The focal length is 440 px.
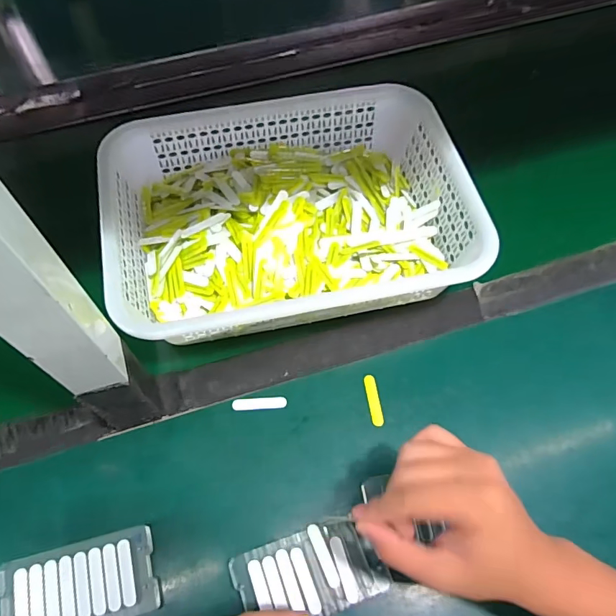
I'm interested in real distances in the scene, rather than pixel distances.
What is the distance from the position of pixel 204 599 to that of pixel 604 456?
38.1 centimetres

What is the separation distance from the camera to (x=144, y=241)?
18.74 inches

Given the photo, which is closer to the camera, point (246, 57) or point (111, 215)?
point (111, 215)

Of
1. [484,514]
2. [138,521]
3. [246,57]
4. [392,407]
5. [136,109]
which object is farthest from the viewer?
[246,57]

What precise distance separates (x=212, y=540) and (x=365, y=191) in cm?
40.4

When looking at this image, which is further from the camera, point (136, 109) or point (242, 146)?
point (136, 109)

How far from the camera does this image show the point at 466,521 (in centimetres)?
24.2

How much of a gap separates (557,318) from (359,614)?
1.152 feet

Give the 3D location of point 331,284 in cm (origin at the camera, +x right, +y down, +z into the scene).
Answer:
(2.2, -1.8, 43.5)

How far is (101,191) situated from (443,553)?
438 mm

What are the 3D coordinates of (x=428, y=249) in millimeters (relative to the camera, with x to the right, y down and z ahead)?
(127, -57, 488)

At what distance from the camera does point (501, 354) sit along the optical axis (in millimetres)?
444

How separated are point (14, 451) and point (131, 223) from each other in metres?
0.252

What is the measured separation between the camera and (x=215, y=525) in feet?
1.159

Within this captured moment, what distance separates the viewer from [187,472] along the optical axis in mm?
378

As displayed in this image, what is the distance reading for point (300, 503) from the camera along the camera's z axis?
368 millimetres

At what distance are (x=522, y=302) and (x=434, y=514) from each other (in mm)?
301

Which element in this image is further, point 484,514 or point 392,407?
point 392,407

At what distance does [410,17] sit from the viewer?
74.9 centimetres

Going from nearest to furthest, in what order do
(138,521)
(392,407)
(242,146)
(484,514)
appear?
(484,514) → (138,521) → (392,407) → (242,146)

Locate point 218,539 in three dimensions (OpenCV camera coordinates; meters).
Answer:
(-0.079, 0.201, 0.347)

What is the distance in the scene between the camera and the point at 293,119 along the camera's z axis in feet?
1.737

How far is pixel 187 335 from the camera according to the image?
408 millimetres
